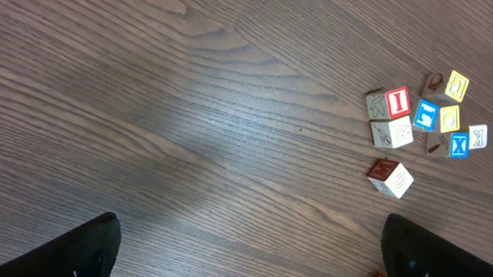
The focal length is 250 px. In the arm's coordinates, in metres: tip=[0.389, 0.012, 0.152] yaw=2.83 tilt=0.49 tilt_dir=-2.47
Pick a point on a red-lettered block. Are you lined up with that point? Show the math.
Red-lettered block: pixel (389, 176)
Where the gripper would land: (201, 164)
Gap right in the image ≈ 0.202 m
Gap up in the image ≈ -0.016 m
Image right, in the arm's axes = (cos(yaw), sin(yaw)) = (cos(2.83), sin(2.83)) = (-0.952, 0.307)
Image up, in the arm's axes = (-sin(yaw), cos(yaw)) = (-0.307, -0.952)
Move = gap right · image right + gap up · image up = 0.202 · (-0.952, 0.307) + (-0.016) · (-0.307, -0.952) = (-0.187, 0.077) m
New position = tip + move = (0.389, 0.012) + (-0.187, 0.077) = (0.202, 0.089) m
Length of the move = √((-0.187)² + 0.077²) = 0.202 m
Lined up (within 0.02 m)? 0.202 ≥ 0.02, so no
